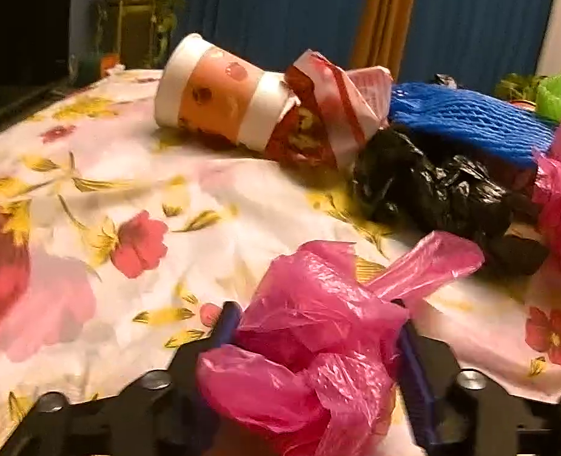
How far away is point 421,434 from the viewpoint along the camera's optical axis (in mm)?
70

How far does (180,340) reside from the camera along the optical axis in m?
0.133

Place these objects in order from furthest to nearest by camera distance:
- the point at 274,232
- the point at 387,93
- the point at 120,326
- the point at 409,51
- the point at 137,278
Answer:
the point at 409,51 > the point at 387,93 > the point at 274,232 > the point at 137,278 > the point at 120,326

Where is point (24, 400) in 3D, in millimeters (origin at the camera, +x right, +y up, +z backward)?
(-91, -60, -96)

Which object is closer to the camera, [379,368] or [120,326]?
[379,368]

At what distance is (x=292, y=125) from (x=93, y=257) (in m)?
0.152

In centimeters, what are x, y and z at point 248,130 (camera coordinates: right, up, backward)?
(-2.3, 6.7, -24.9)

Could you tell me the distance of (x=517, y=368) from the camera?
0.133 metres

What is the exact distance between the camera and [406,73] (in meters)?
2.736

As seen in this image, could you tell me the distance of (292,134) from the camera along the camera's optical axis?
9.63 inches

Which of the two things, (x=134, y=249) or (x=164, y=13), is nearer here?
(x=134, y=249)

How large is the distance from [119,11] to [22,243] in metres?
1.913

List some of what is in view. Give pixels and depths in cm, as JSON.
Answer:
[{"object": "crumpled pink plastic bag", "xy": [318, 350], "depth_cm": 8.8}, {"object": "red-and-white wrapper", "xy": [330, 107], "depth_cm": 23.3}, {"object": "paper cup", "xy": [221, 95], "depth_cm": 23.7}, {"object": "flower-patterned cloth", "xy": [14, 173], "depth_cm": 19.5}, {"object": "black bag", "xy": [433, 192], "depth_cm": 19.0}]

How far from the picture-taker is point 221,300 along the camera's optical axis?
153mm

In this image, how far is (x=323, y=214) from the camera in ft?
0.705

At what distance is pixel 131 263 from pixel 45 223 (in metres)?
0.058

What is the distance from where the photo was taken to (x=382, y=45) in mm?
2636

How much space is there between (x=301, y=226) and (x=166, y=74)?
0.141m
